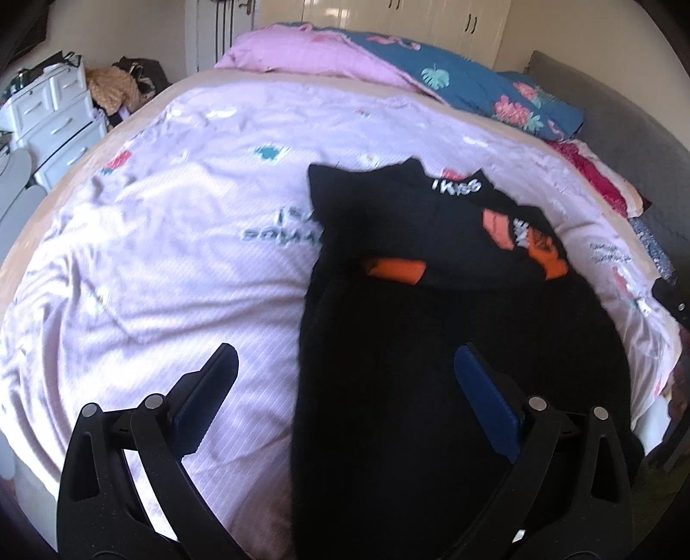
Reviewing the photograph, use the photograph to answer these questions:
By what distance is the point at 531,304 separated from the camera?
0.793ft

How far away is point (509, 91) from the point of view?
2.540ft

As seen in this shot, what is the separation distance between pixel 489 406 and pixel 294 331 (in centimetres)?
15.0

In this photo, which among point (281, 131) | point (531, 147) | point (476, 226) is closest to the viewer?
point (476, 226)

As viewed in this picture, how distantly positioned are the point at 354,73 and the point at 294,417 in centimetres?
117.8

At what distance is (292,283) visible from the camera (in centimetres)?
22.8

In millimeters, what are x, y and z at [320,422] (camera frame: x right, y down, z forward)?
(-15, 94, 149)

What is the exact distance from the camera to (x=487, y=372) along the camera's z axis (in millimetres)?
82

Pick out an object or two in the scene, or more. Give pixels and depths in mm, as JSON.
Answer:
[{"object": "orange cuff", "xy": [395, 269], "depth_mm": 236}]

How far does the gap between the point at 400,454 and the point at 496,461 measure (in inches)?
3.32

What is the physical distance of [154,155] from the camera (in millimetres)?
323

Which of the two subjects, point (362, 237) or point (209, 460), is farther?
point (362, 237)

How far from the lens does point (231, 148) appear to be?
13.79 inches

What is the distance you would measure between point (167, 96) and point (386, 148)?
0.80 m

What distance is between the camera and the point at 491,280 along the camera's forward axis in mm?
259

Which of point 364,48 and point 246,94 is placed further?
point 364,48

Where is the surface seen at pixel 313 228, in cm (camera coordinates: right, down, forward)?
(-3.4, -4.9, 27.8)

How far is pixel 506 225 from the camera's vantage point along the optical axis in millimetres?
317
